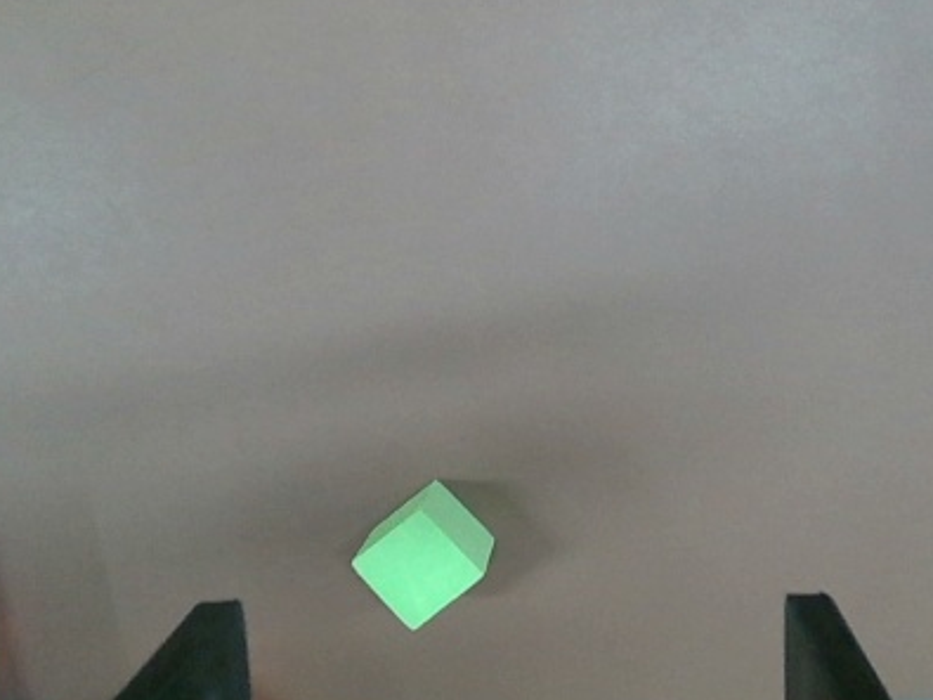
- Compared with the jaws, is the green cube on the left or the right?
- Left
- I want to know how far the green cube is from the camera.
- 22.3 in
